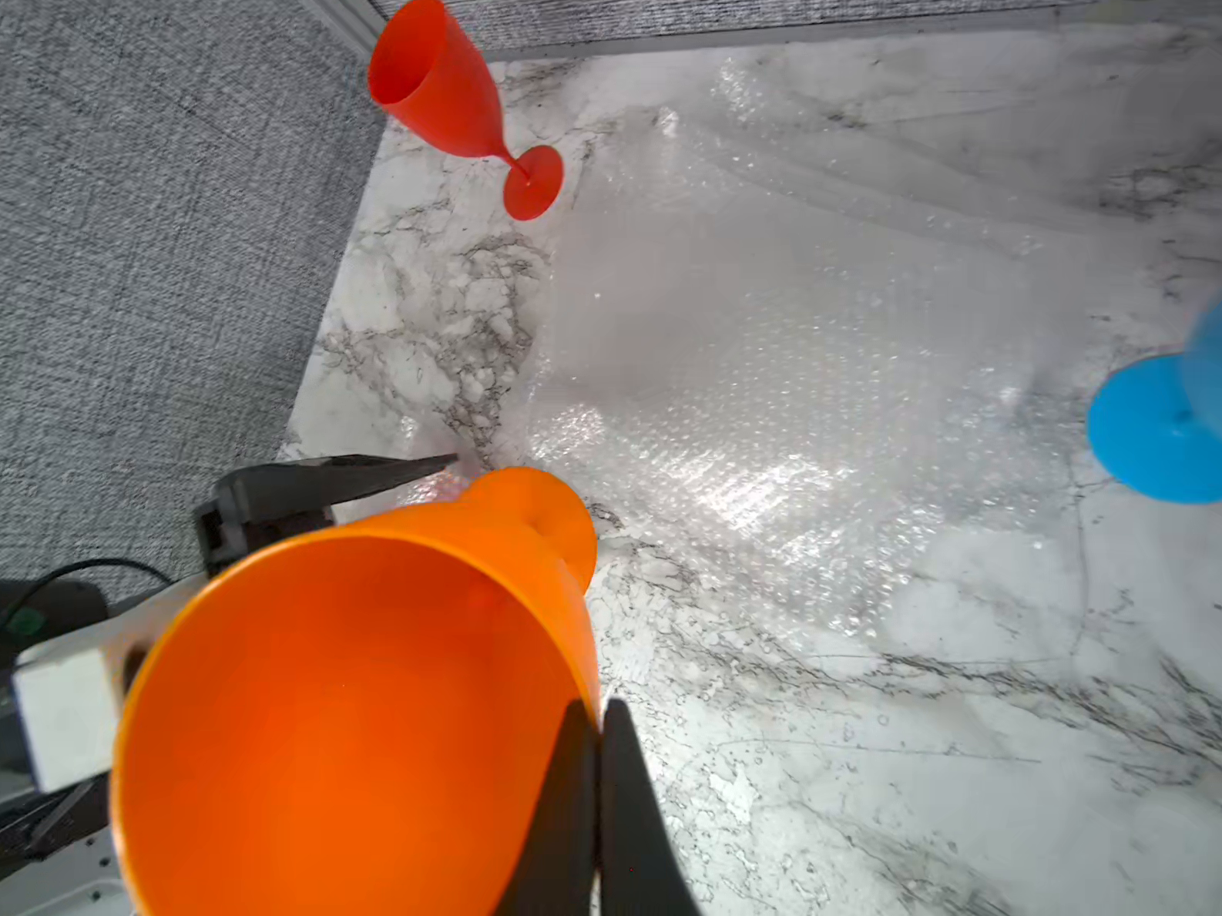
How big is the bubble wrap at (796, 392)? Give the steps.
True size ≈ 40.3 cm
Edge pixels: (550, 306), (1066, 488)
Size in pixels = √((1066 − 550)² + (488 − 306)²) = 547 px
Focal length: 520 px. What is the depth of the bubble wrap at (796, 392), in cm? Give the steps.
Distance from the camera = focal length × true size / size in pixels = 520 × 40.3 / 547 = 38.3 cm
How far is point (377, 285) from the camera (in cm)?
63.9
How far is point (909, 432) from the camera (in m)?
0.341
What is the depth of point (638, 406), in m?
0.440
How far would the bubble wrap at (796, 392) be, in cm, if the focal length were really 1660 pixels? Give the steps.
Distance from the camera = focal length × true size / size in pixels = 1660 × 40.3 / 547 = 122.3 cm
